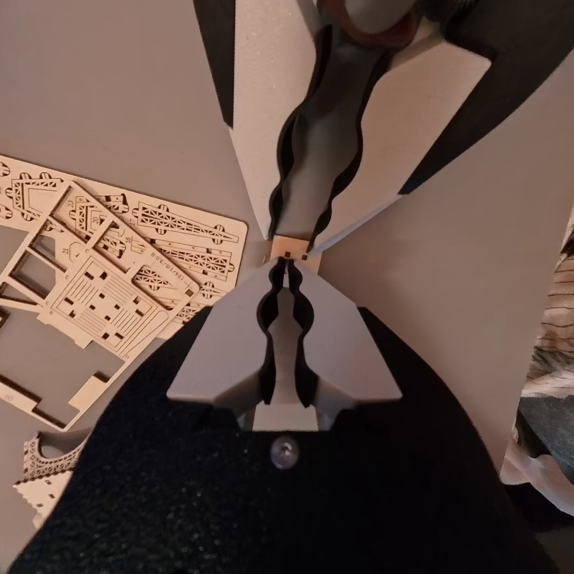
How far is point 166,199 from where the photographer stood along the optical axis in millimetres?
142

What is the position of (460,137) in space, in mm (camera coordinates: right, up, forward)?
(53, 46, 73)

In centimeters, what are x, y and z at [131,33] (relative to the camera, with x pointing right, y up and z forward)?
(-7.6, 12.4, 11.8)

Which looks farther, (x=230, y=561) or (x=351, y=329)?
(x=351, y=329)

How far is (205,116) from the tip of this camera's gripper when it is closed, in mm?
92

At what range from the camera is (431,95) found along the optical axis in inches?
2.67

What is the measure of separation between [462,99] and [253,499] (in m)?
0.11

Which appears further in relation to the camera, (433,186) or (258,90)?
(433,186)

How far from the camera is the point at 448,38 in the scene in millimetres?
60

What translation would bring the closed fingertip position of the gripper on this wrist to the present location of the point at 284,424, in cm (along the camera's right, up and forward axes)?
(-0.2, -12.6, 4.3)

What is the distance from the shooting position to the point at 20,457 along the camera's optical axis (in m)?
0.19

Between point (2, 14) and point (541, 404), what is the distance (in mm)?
442

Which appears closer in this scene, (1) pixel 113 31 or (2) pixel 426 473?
(2) pixel 426 473

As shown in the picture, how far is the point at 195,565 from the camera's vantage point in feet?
0.12

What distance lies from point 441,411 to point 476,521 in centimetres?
2.3

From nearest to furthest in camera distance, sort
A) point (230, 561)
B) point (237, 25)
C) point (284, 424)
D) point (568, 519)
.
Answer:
point (230, 561), point (237, 25), point (284, 424), point (568, 519)

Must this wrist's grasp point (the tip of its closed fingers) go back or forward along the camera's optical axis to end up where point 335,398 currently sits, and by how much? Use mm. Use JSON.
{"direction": "back", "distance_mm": 86}

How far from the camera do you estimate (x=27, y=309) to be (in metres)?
0.15

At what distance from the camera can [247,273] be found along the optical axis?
15.7 centimetres

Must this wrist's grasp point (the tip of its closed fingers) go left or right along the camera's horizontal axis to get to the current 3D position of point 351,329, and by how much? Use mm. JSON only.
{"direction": "right", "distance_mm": 23}

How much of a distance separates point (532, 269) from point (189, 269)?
22.9 centimetres

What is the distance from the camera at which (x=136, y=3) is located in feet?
0.38

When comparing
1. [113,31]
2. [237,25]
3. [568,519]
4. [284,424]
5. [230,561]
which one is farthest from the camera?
[568,519]

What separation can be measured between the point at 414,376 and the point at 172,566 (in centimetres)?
6.6

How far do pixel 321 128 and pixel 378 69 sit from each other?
0.216ft

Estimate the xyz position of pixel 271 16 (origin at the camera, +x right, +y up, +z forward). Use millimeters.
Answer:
(-4, 73, 65)

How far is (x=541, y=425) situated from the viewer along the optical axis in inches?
8.78
